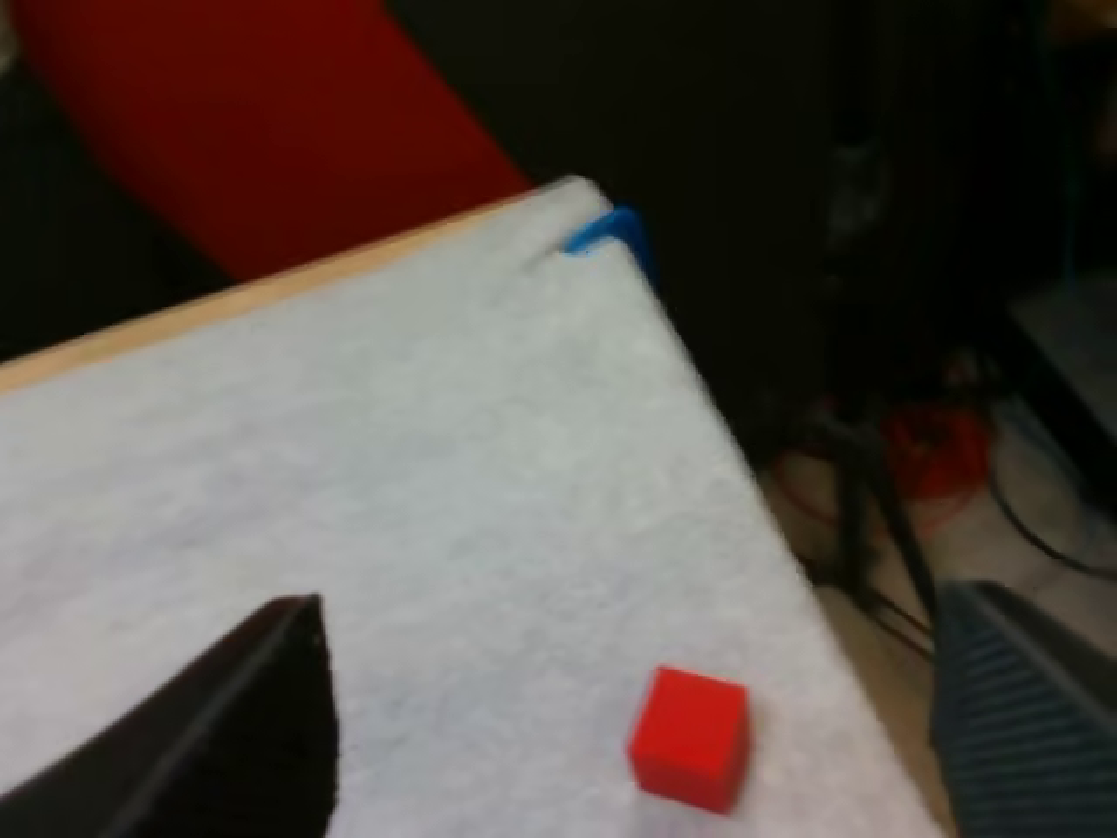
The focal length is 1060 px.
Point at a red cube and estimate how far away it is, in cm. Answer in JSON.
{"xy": [690, 737], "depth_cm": 41.5}
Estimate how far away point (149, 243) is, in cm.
95.4
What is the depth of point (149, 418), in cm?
66.7
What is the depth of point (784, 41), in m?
1.068
